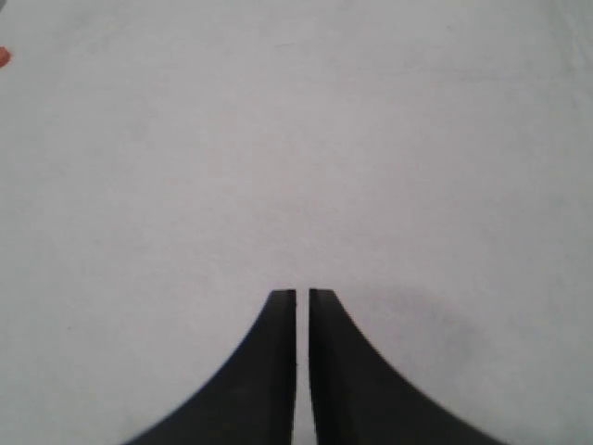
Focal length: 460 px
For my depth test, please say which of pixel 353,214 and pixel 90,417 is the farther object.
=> pixel 353,214
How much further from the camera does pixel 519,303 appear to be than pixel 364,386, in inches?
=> Pixel 519,303 is 5.3in farther back.
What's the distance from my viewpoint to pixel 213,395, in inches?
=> I'd say 2.8in.
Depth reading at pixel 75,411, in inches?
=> Roughly 7.8in from the viewpoint.
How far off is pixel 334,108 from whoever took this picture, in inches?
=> 11.7in, roughly.
